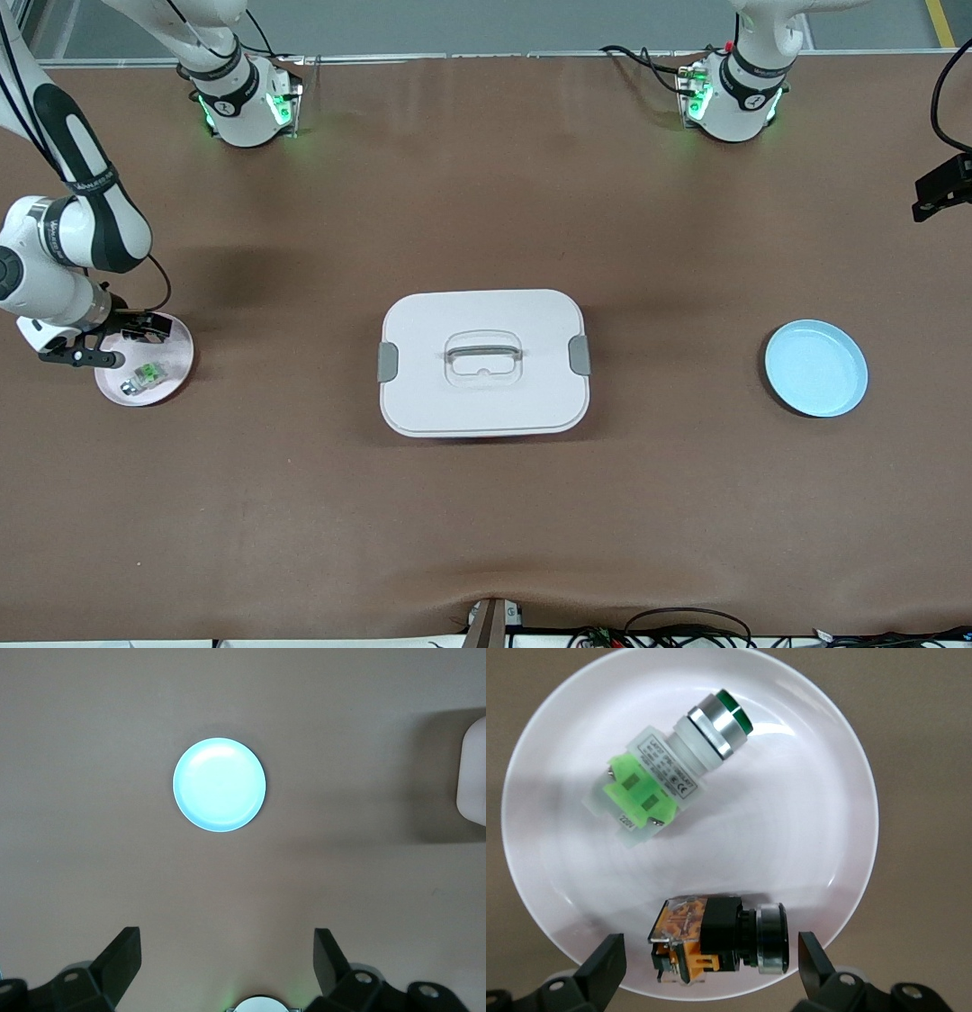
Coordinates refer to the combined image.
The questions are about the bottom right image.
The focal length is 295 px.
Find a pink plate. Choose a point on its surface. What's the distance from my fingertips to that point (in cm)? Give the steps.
Where the fingertips would meet: pixel (711, 938), depth ≈ 16.4 cm
Pink plate: pixel (827, 800), depth ≈ 15.6 cm
Forward = object depth − fingertip depth = 15.6 − 16.4 = -0.8 cm
Right of the fingertips ≈ 6.3 cm
Down from the fingertips ≈ -7.6 cm
Total distance = √(forward² + right² + down²) = √((-0.8)² + 6.3² + (-7.6)²) = 9.9 cm
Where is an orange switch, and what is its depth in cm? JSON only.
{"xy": [718, 939], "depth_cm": 14.1}
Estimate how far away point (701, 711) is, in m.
0.127
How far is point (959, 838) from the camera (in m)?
0.172
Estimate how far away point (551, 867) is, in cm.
15.5
